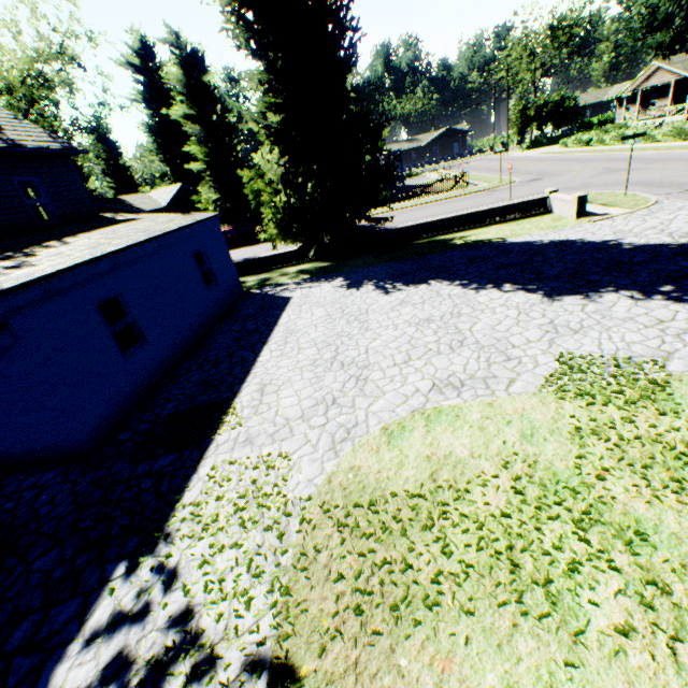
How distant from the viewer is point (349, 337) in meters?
9.34

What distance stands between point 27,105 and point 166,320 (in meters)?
20.3

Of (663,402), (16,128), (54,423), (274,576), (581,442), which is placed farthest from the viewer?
(16,128)

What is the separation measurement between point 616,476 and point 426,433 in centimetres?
243

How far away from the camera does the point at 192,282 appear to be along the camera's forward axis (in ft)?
39.4

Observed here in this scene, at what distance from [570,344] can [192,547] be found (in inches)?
294

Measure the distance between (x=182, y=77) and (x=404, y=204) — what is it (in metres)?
20.0

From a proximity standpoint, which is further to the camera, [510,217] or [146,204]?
[146,204]

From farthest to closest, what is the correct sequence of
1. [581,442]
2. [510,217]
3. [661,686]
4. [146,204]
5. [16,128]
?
[146,204]
[510,217]
[16,128]
[581,442]
[661,686]

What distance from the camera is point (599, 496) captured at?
406cm

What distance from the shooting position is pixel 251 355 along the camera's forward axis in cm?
967

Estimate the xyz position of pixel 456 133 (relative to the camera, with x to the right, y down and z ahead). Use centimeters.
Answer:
(2547, -4765, 7800)

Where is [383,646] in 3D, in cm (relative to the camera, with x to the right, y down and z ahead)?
(37, 289, 328)

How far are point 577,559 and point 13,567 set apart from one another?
294 inches

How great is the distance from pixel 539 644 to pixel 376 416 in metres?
3.62

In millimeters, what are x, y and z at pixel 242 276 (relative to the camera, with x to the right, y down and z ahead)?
(-5560, -3677, 18828)

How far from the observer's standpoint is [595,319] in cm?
747

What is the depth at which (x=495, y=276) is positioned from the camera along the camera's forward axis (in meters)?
10.9

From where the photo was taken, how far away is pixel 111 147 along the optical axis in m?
52.2

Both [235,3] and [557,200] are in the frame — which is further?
[557,200]

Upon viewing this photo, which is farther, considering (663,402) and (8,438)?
(8,438)

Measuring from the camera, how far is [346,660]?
325 centimetres

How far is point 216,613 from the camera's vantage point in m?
3.77
